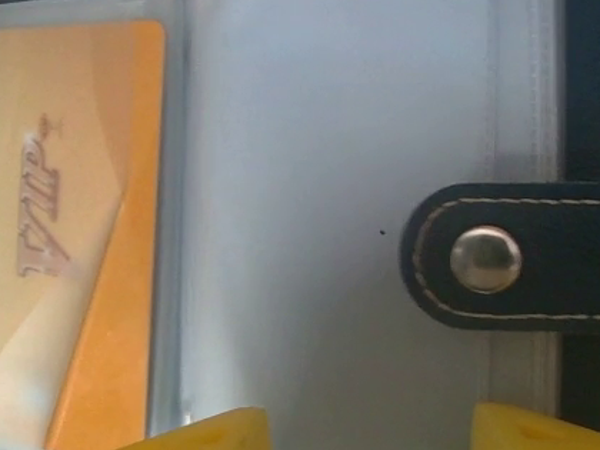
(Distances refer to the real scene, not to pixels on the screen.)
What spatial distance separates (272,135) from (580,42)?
5.5 cm

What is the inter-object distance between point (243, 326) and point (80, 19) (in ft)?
0.232

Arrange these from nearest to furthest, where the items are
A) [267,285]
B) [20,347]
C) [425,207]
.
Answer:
[425,207] → [267,285] → [20,347]

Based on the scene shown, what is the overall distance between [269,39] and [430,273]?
0.052 metres

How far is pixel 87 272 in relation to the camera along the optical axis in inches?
4.62

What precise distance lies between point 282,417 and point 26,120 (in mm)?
81

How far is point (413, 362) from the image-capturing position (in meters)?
0.094

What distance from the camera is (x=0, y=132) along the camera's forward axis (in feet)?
0.415

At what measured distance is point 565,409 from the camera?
0.089 metres

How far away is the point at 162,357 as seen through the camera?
112 mm

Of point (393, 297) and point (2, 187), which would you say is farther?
point (2, 187)

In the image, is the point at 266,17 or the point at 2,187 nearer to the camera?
the point at 266,17

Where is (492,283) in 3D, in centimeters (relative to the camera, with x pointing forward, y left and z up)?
(8.0, -2.8, -0.9)

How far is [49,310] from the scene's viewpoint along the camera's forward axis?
0.121m

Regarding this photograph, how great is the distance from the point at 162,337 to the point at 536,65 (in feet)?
0.275

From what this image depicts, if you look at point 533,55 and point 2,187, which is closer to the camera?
point 533,55

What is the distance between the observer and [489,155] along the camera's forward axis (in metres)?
0.089

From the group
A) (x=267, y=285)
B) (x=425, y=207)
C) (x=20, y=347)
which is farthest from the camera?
(x=20, y=347)

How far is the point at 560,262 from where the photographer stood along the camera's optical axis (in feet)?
0.254

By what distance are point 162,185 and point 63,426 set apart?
0.054m

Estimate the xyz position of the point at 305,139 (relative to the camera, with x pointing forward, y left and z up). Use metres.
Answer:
(0.101, -0.001, 0.015)

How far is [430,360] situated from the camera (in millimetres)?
93

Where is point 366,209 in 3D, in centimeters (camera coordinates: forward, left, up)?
(9.7, -1.2, 0.3)
